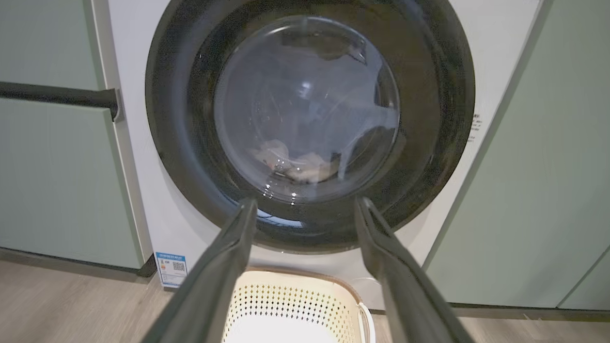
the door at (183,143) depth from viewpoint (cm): 38.2
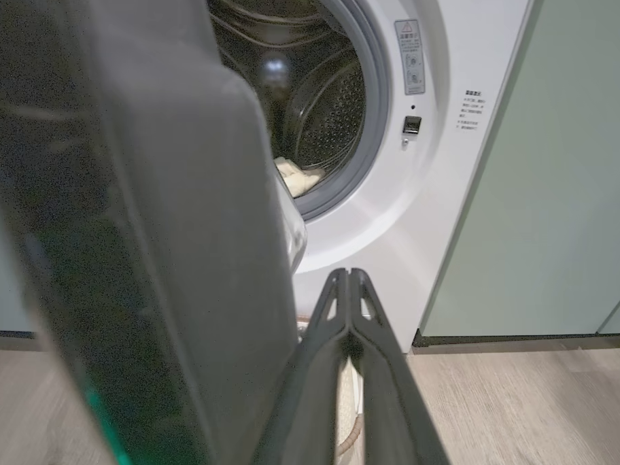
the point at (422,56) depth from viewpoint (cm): 35.7
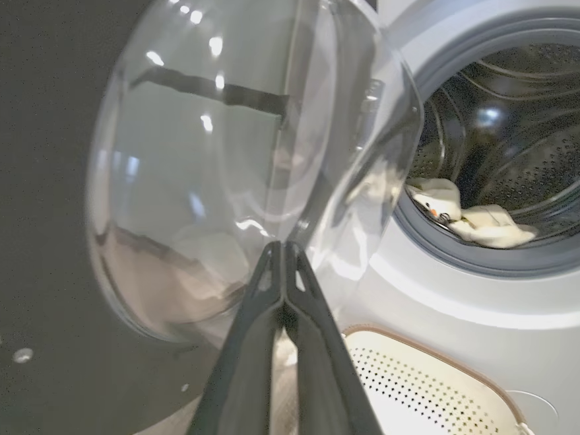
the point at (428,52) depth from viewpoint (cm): 37.0
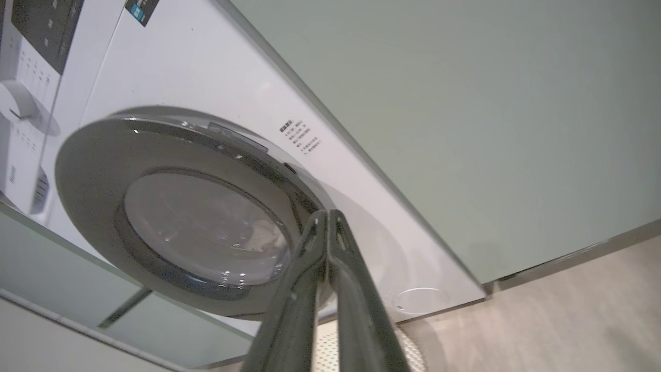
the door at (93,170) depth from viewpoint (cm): 33.3
